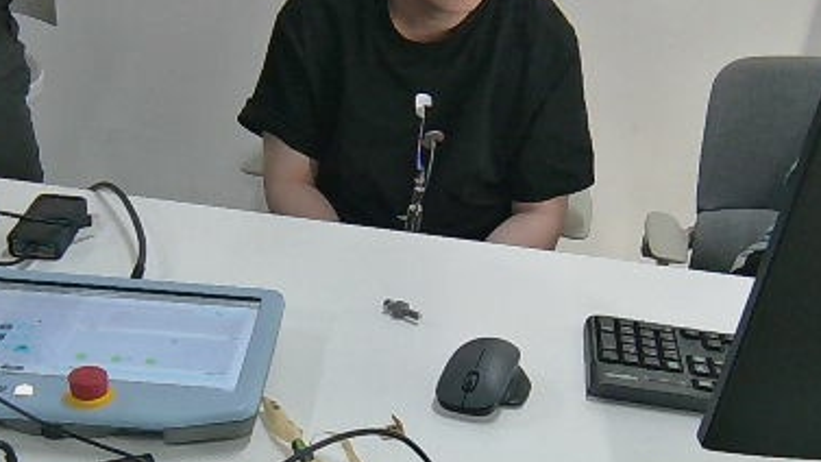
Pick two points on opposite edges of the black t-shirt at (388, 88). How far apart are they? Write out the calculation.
Actual size: about 48.9 cm
Endpoints: (263, 73), (585, 112)
Apparent size = sqrt((585 - 263)^2 + (112 - 73)^2) = 324 px
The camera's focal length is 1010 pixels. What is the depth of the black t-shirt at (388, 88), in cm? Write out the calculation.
Distance from the camera = focal length * actual size / apparent size = 1010 * 48.9 / 324 = 152.4 cm
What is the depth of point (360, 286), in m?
1.032
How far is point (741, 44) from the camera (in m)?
2.187
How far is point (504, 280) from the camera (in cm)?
107.7
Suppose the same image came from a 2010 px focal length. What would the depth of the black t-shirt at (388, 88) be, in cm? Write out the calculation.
Distance from the camera = focal length * actual size / apparent size = 2010 * 48.9 / 324 = 303.4 cm
